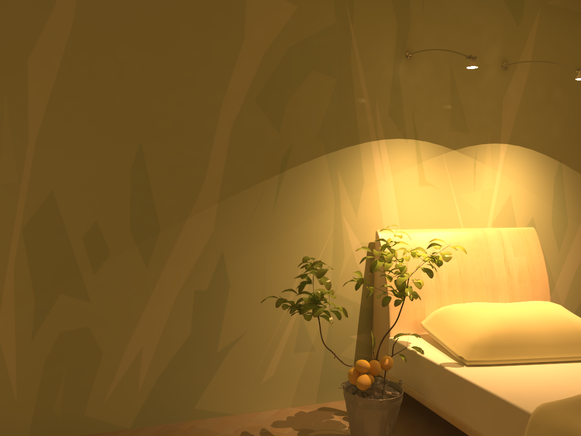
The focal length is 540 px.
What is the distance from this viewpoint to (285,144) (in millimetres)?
2587

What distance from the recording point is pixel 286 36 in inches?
101

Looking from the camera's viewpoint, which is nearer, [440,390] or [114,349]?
[440,390]

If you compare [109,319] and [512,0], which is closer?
[109,319]

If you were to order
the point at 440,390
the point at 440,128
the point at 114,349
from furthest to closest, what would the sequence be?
the point at 440,128, the point at 114,349, the point at 440,390

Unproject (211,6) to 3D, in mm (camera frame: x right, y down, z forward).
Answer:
(-356, -952, 2425)

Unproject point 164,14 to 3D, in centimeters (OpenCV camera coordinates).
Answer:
(-55, -89, 236)

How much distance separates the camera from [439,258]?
230 cm

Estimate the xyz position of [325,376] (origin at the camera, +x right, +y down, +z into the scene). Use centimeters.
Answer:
(18, 81, 275)

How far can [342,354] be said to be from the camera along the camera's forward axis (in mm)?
2770

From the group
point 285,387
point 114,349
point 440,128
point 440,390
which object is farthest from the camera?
point 440,128

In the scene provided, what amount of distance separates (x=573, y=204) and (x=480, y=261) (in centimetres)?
85

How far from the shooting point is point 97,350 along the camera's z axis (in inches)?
92.5

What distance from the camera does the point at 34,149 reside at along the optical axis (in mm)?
2212

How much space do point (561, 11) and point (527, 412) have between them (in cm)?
239

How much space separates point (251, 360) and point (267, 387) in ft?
0.56

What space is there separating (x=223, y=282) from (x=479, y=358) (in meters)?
1.17

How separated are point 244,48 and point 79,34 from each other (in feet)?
2.34

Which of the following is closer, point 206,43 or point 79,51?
point 79,51

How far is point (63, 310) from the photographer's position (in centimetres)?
229

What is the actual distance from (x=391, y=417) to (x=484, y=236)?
1201 mm

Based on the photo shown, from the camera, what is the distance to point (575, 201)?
10.7ft

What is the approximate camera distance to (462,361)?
87.8 inches
